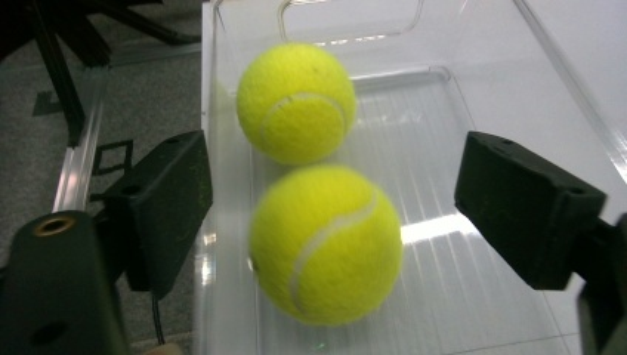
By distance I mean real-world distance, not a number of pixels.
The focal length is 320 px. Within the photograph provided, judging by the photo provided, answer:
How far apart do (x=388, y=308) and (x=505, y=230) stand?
0.100 meters

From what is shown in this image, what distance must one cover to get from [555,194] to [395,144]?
147 mm

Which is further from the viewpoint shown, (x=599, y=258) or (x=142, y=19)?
(x=142, y=19)

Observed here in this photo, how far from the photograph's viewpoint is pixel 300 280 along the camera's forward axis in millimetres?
125

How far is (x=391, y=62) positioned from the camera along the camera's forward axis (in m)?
0.246

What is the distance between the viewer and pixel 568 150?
20.7cm

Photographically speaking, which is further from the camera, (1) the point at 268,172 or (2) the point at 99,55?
(2) the point at 99,55

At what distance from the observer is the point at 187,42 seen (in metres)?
1.228

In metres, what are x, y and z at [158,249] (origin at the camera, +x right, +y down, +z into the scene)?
(-0.036, 0.017, 0.074)

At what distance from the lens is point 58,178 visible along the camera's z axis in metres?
1.006

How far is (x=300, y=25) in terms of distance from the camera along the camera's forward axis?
10.63 inches

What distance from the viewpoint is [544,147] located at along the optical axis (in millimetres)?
208

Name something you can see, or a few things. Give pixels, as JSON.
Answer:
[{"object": "clear tray", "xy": [519, 96]}]

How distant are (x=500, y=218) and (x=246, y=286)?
0.134 m

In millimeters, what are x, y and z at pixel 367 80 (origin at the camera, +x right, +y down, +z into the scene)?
(40, -73, 240)

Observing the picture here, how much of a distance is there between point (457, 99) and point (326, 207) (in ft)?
0.511

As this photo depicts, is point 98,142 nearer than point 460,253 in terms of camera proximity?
No

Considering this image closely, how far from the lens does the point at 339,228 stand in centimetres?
12.4
